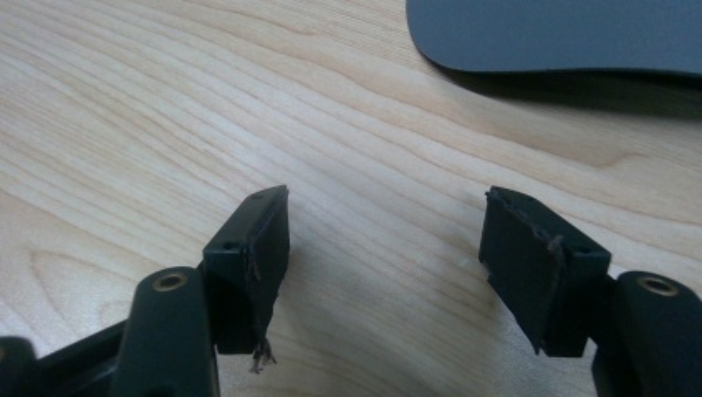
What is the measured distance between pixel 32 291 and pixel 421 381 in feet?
0.371

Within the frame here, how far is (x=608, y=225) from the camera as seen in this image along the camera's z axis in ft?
0.373

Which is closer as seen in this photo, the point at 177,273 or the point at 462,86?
the point at 177,273

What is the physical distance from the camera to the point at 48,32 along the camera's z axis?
162mm

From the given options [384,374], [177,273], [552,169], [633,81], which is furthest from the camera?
[633,81]

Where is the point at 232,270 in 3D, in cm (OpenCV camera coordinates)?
(-2.1, 1.3, 6.5)

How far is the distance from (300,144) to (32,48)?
132 millimetres

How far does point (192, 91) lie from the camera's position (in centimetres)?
14.3

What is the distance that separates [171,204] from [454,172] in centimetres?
9.5

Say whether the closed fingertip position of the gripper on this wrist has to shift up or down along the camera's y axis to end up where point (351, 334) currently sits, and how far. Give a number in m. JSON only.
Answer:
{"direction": "down", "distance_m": 0.031}

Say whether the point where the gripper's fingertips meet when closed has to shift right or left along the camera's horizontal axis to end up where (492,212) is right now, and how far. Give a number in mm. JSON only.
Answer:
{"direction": "right", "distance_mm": 26}

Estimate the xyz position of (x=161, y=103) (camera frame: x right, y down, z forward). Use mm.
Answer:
(-74, -37, 140)

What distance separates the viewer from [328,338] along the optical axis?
0.098 metres

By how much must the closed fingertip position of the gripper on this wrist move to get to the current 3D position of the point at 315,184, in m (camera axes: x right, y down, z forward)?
(-0.021, -0.011, 0.009)

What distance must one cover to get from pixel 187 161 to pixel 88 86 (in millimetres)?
61

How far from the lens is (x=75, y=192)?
0.120 meters

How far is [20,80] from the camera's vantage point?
0.147 meters

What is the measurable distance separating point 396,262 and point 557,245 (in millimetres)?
50

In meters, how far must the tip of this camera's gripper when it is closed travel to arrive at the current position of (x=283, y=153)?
0.042

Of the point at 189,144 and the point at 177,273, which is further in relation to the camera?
the point at 189,144

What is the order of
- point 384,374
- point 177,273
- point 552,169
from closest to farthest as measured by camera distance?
point 177,273, point 384,374, point 552,169

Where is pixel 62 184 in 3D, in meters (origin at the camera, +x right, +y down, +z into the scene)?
(-0.098, -0.005, 0.122)

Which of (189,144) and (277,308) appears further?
(189,144)

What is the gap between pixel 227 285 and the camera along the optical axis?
0.217ft

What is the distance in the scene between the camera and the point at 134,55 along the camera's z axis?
15.4 cm

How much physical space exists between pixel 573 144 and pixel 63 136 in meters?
0.187

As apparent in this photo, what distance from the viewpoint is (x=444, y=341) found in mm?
97
